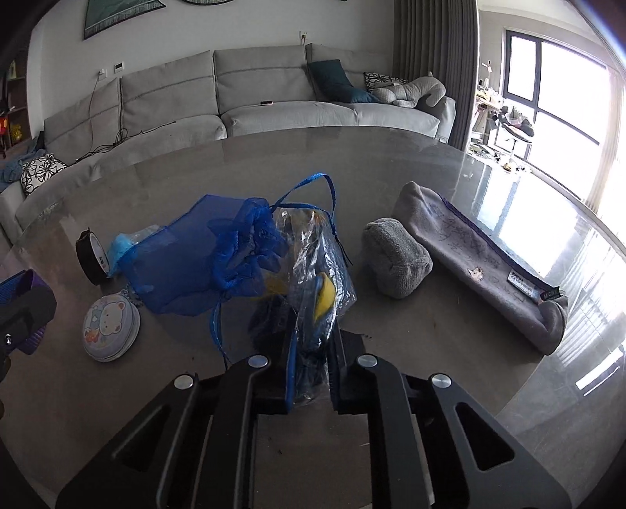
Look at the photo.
Q1. To bring the light blue wrapper to the middle of the view, should the viewport pan left or right?
A1. left

Q2. Where should a text box go to avoid covering the light blue wrapper, right or left?
A2. right

Q3. Where, left or right, would the long grey pouch be in a left-right mirrored copy of the picture?
A3. left

Q4. To set a cup down right next to the long grey pouch, which side of the image should it go on, right or left?
A4. right

